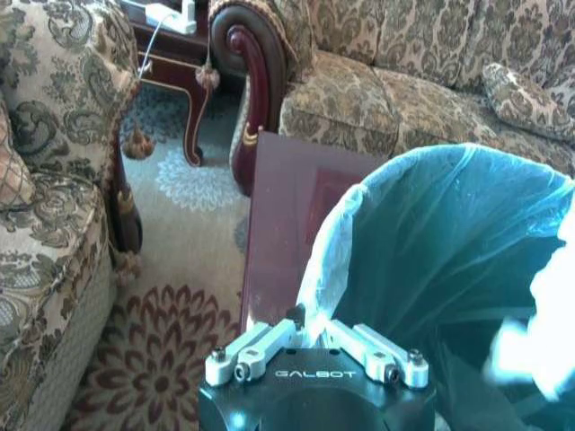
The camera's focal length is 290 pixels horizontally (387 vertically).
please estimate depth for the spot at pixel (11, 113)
0.67 m

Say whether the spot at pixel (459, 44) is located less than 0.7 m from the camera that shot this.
No

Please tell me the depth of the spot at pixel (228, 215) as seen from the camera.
1.38 m

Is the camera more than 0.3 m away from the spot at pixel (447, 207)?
No

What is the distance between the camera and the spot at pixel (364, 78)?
1.51 m

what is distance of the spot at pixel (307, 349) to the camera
0.13 m

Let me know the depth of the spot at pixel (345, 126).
1.26 m

